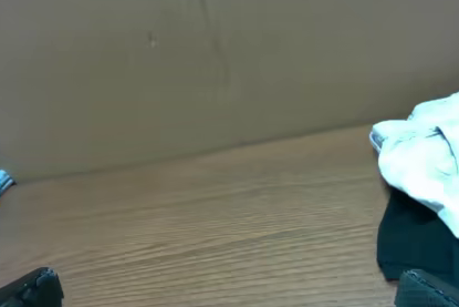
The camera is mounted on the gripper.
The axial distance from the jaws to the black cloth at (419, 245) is 7.3 in.
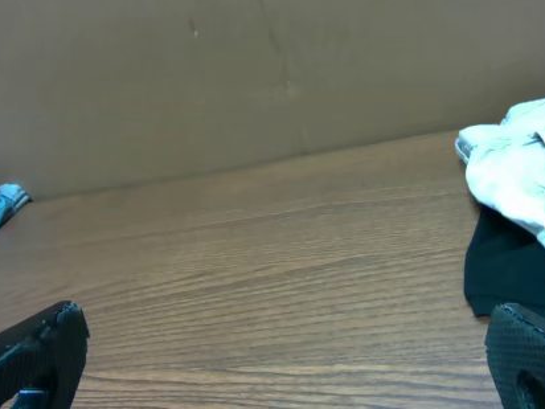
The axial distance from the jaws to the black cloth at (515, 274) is 7.3 in.
